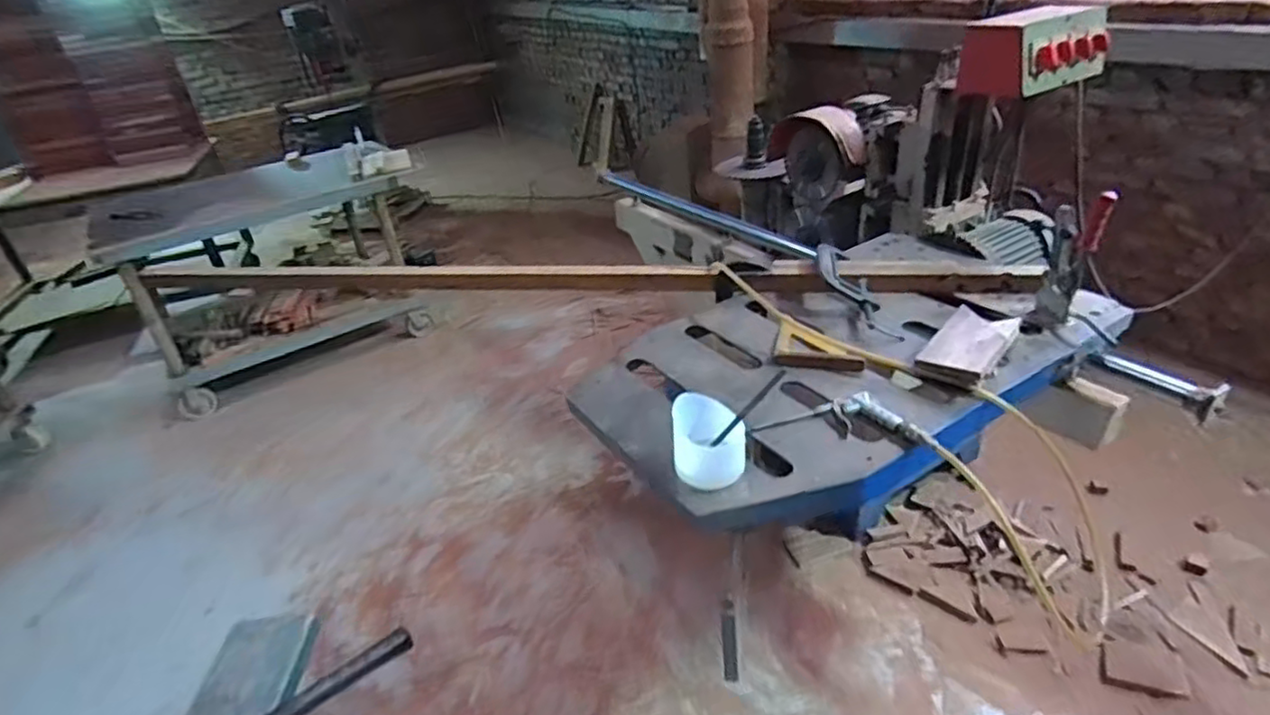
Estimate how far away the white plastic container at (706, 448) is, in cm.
88.3
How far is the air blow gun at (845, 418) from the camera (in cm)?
97.7
